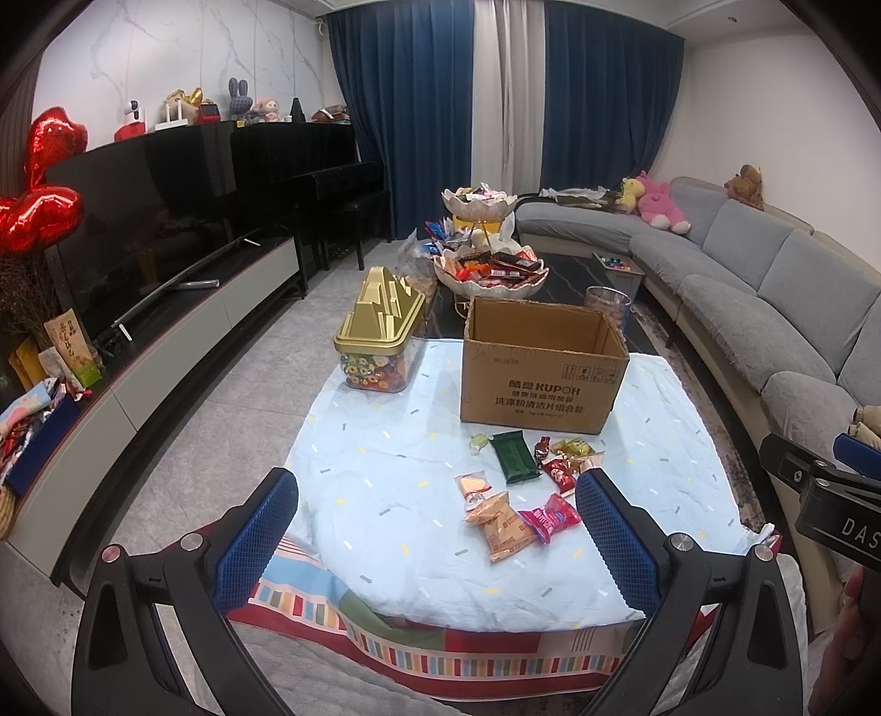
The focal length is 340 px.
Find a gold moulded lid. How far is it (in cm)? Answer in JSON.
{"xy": [384, 316], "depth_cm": 53.3}
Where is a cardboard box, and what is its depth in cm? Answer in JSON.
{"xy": [539, 366], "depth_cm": 43.4}
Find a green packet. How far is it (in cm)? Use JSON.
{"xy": [515, 458], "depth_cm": 45.9}
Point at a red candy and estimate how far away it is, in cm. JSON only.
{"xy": [558, 515], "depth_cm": 36.1}
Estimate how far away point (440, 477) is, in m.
0.446
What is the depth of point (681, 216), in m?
1.751
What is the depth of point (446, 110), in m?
2.069
